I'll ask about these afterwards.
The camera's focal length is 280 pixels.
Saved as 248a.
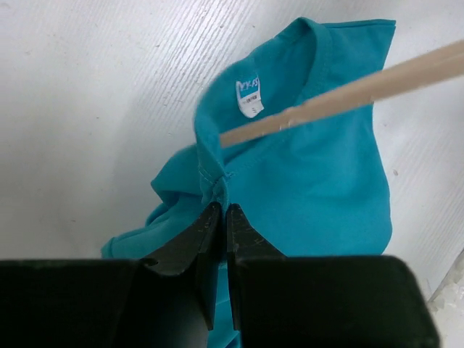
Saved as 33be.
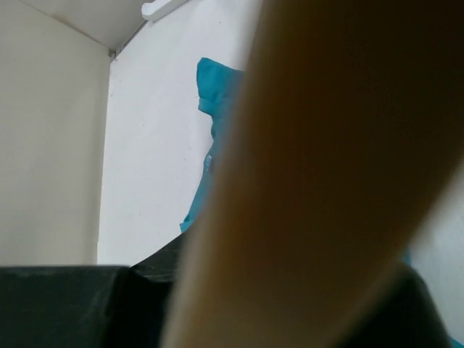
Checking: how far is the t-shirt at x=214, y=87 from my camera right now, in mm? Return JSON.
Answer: {"value_mm": 340}
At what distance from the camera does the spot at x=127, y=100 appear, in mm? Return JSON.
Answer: {"value_mm": 629}
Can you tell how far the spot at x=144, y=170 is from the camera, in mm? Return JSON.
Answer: {"value_mm": 518}
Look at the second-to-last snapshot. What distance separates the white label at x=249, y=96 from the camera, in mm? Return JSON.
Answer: {"value_mm": 201}
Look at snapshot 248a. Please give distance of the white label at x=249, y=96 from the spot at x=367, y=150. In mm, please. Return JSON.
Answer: {"value_mm": 124}
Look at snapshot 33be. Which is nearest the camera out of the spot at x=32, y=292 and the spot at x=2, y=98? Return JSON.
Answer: {"value": "spot at x=32, y=292"}
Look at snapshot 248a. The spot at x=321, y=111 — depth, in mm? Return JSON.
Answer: {"value_mm": 141}
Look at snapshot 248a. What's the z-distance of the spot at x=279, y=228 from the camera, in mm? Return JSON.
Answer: {"value_mm": 234}
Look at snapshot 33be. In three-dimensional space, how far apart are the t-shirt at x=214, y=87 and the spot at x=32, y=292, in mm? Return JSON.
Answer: {"value_mm": 331}
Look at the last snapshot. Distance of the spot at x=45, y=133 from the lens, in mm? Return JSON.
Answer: {"value_mm": 609}
